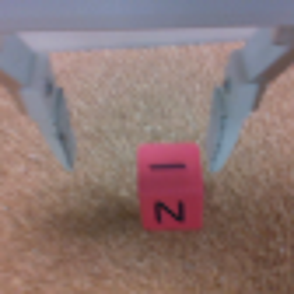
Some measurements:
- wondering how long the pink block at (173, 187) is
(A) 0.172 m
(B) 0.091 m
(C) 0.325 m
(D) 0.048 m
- (D) 0.048 m
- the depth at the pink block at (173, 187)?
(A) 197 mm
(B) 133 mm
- (A) 197 mm
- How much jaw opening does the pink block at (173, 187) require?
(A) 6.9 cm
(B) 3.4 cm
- (B) 3.4 cm
